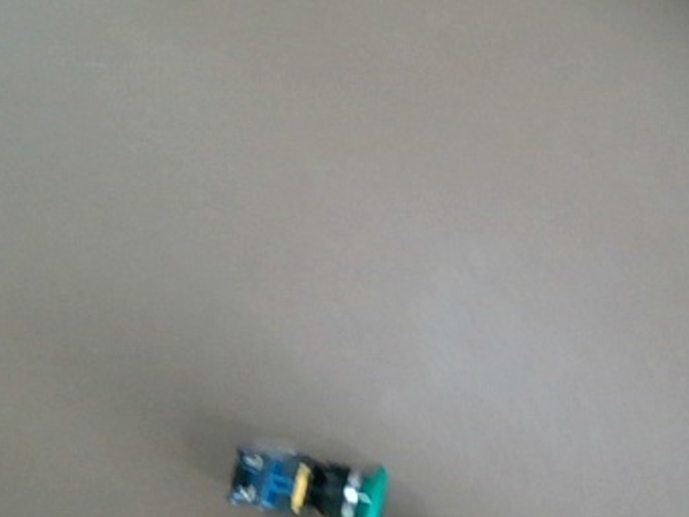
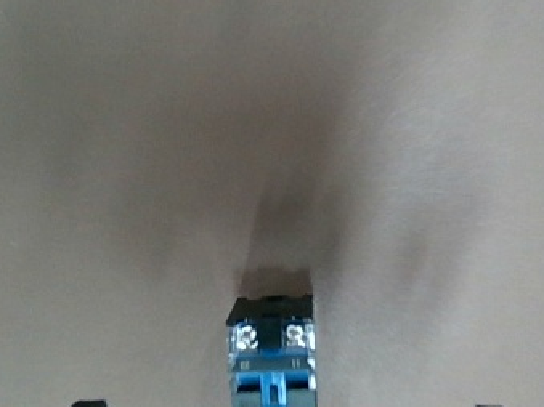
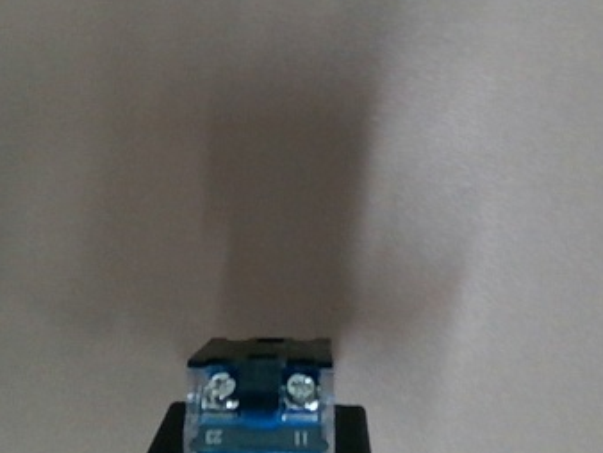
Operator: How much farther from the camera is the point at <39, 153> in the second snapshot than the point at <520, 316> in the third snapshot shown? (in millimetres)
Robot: 36
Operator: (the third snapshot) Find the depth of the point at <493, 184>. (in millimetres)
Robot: 190
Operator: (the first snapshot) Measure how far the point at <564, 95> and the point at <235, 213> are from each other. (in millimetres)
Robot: 199
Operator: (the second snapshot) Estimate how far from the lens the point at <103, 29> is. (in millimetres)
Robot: 225
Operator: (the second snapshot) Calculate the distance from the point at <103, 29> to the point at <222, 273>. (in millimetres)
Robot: 97
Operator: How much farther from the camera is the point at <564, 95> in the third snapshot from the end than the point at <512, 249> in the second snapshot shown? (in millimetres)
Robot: 226
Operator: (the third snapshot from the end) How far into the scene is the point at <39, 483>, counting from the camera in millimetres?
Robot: 441
